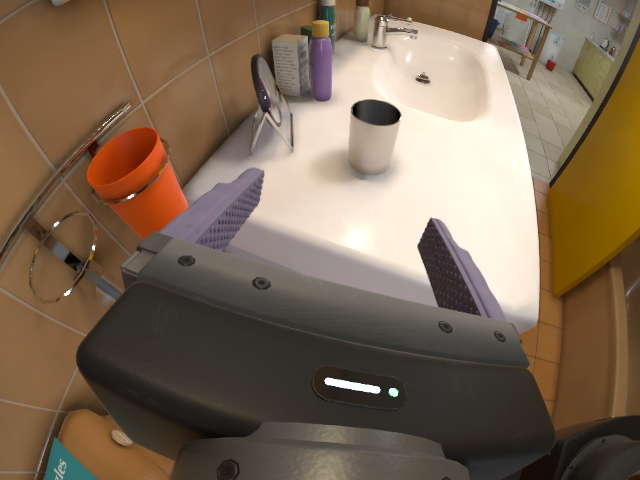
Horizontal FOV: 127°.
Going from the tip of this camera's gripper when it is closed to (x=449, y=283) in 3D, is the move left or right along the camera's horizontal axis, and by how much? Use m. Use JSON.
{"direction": "right", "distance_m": 0.048}

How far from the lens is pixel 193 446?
0.036 m

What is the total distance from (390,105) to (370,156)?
90mm

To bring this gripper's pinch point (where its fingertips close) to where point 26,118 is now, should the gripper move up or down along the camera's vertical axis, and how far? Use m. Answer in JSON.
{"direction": "up", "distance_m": 0.104}

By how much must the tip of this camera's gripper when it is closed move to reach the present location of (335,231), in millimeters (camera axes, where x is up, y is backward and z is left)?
(-8, -214, -5)

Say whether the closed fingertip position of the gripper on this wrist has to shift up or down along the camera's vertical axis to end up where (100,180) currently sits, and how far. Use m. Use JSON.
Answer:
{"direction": "up", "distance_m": 0.048}

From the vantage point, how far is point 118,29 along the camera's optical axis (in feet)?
0.712

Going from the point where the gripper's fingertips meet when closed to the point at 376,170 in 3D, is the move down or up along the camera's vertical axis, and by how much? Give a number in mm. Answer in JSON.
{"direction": "up", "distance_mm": 91}

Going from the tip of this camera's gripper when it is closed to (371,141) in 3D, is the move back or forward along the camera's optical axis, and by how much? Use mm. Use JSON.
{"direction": "forward", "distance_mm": 212}

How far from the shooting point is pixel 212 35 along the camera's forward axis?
36.5cm

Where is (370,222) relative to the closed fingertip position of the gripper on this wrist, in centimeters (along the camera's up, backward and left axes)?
(0.5, -22.2, -5.6)

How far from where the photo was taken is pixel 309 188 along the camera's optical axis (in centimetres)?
44.1

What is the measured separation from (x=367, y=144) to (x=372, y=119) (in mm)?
72

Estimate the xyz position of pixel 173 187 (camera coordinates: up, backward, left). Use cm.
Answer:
(5.9, -29.4, 16.6)

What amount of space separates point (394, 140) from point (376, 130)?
4.5 centimetres

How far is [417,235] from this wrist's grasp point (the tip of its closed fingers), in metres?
0.243

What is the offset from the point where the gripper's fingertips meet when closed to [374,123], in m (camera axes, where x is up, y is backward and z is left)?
(0.174, -0.264, -0.075)

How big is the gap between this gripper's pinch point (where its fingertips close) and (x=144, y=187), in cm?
19.7

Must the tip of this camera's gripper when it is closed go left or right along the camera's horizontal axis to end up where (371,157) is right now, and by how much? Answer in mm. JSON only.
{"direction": "right", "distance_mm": 62}

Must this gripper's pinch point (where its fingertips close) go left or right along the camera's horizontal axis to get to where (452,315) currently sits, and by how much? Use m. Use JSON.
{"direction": "right", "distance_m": 0.023}
